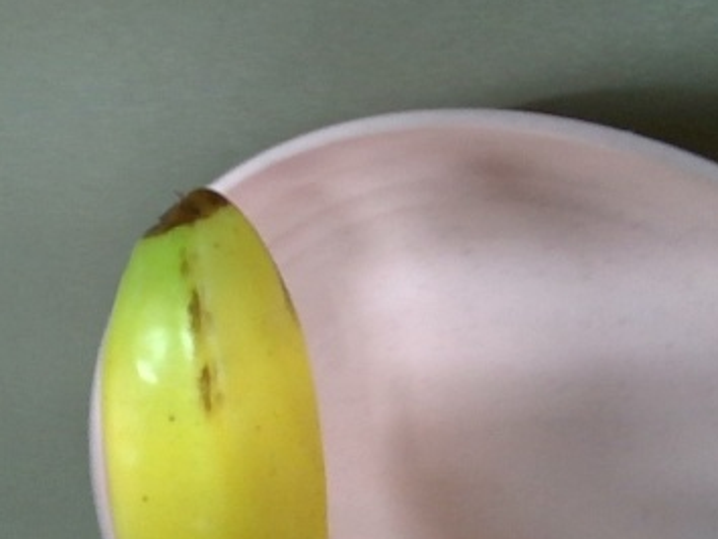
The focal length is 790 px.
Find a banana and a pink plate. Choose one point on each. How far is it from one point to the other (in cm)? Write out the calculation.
Banana: at (222, 475), depth ≈ 12.3 cm
Pink plate: at (601, 432), depth ≈ 15.6 cm
Offset across the image ≈ 7.3 cm
Depth offset = 15.6 − 12.3 = 3.3 cm
Straight-line distance = √(offset across the image² + depth offset²) = √(7.3² + 3.3²) = 8.0 cm
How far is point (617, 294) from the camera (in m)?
0.145
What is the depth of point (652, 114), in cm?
13.8
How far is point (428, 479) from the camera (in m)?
0.182
